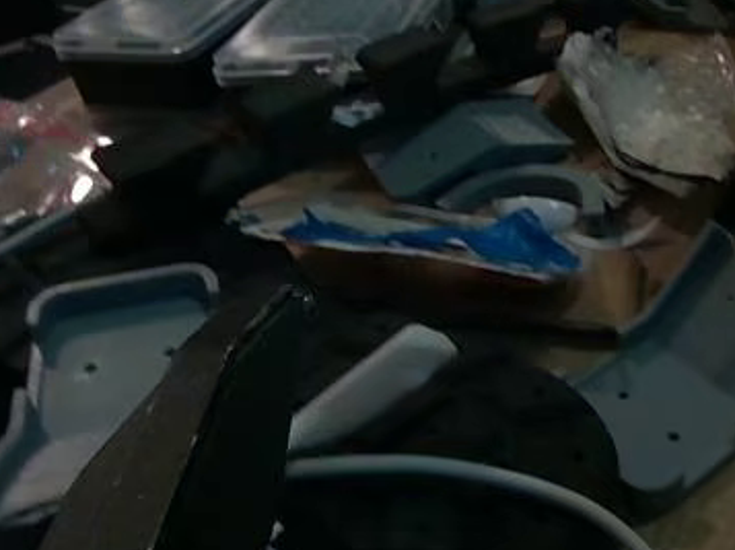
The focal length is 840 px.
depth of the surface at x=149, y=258 281 mm
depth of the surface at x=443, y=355 185 mm
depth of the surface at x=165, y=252 283 mm
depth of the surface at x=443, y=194 327 mm
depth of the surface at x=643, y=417 228 mm
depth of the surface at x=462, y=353 224 mm
